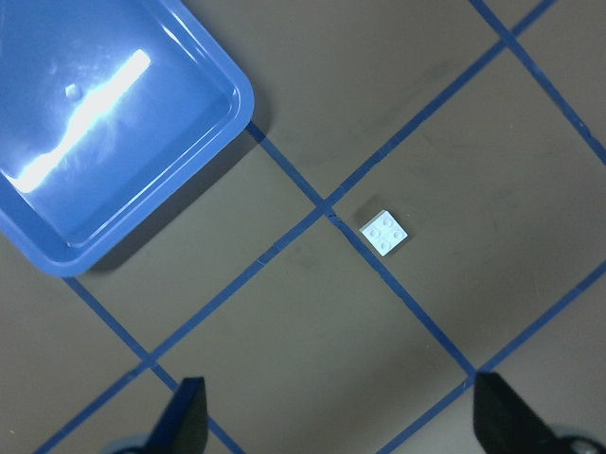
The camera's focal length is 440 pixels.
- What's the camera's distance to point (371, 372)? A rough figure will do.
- roughly 457 mm
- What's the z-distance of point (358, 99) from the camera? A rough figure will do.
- roughly 424 mm
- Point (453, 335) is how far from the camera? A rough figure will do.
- roughly 453 mm
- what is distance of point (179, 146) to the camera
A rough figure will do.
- roughly 427 mm
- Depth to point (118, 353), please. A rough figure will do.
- roughly 452 mm
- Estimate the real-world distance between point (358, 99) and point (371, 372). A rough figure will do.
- roughly 276 mm
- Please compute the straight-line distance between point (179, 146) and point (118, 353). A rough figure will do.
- roughly 221 mm
